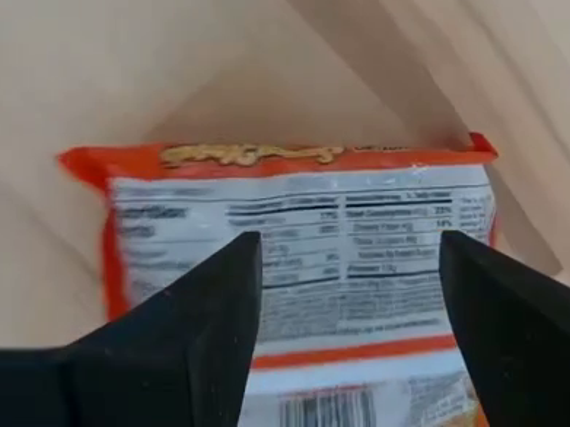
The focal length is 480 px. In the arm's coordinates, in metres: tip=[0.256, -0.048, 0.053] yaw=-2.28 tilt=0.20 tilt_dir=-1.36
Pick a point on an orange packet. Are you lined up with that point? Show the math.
Orange packet: pixel (302, 245)
Going straight down, the gripper lands at: (332, 204)
Error right in the picture ≈ -0.009 m
Error up in the picture ≈ -0.012 m
Picture right, in the arm's axes = (cos(yaw), sin(yaw)) = (cos(-2.28), sin(-2.28)) = (-0.651, -0.759)
Picture up, in the arm's axes = (-sin(yaw), cos(yaw)) = (0.759, -0.651)
Move = error right · picture right + error up · picture up = -0.009 · (-0.651, -0.759) + (-0.012) · (0.759, -0.651) = (-0.003, 0.015) m
Target = tip + move = (0.256, -0.048) + (-0.003, 0.015) = (0.253, -0.033) m
Length of the move = √((-0.003)² + 0.015²) = 0.015 m
Lined up (within 0.02 m)? 0.015 < 0.02, so yes
